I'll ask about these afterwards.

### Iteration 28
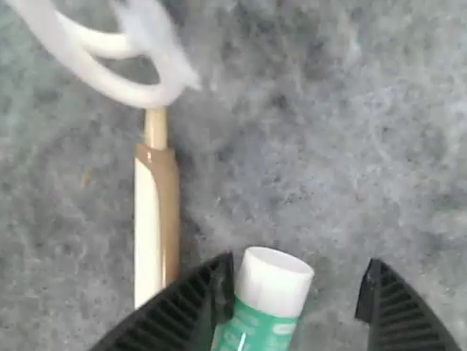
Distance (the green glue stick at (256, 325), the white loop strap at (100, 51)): 0.087 m
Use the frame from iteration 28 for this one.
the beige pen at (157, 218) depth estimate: 0.122 m

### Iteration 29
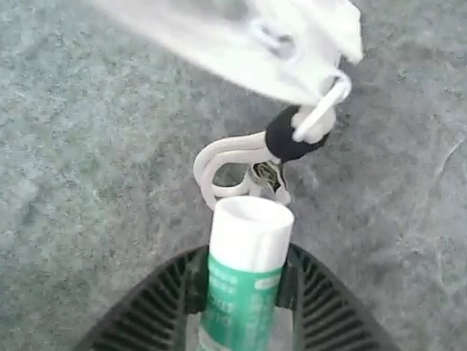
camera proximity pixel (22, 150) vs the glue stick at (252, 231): The glue stick at (252, 231)
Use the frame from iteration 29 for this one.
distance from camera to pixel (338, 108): 0.263 m
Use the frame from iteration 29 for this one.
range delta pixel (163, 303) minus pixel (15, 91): -0.165 m
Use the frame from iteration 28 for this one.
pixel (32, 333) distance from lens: 0.133 m
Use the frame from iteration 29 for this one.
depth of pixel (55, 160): 0.259 m
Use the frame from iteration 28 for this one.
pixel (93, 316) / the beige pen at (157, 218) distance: 0.038 m
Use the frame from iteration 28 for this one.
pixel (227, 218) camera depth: 0.128 m
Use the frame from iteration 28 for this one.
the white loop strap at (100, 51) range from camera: 0.121 m
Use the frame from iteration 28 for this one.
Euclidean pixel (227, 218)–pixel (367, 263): 0.046 m
